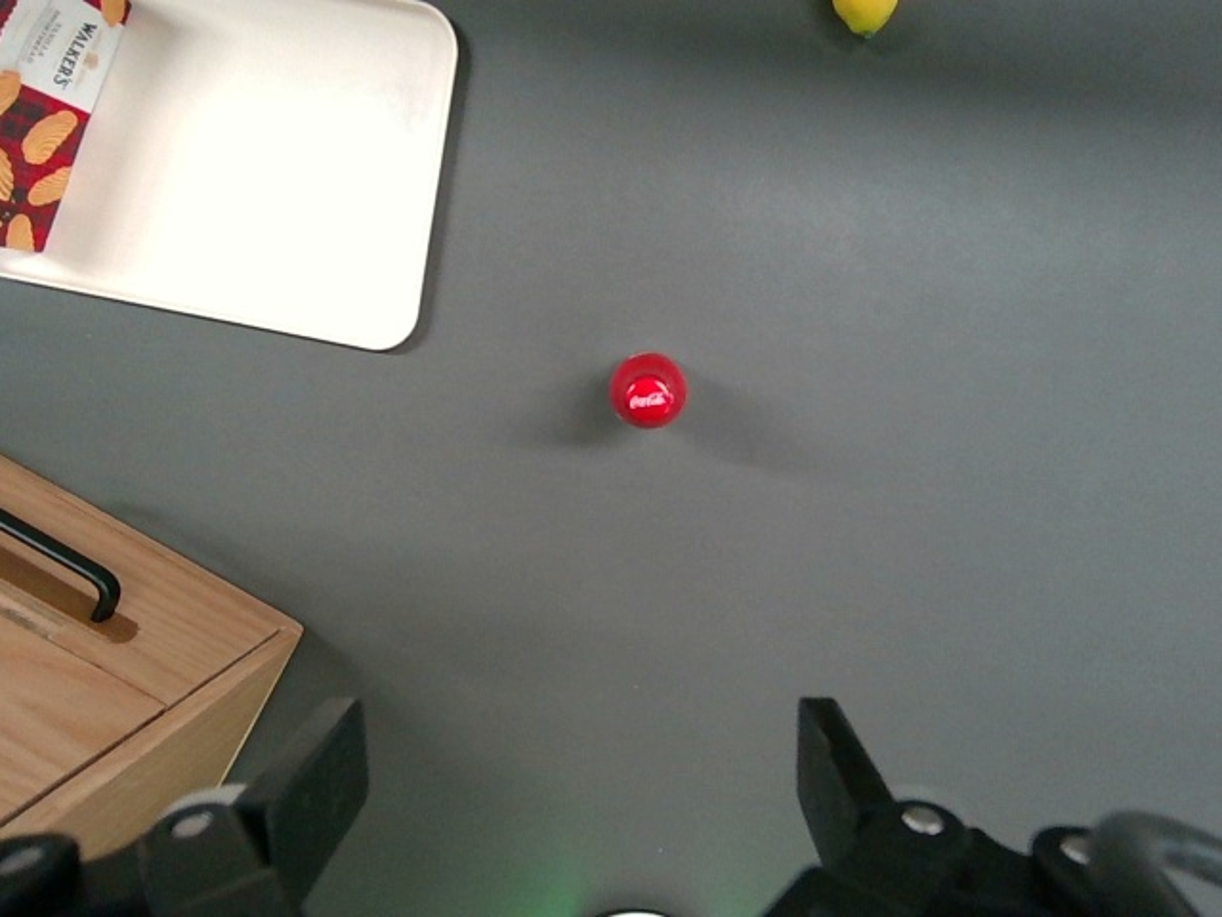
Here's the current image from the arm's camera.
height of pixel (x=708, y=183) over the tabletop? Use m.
0.000
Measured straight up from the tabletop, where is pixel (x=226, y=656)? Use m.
0.081
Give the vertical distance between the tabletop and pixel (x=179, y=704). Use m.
0.145
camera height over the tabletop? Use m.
0.600
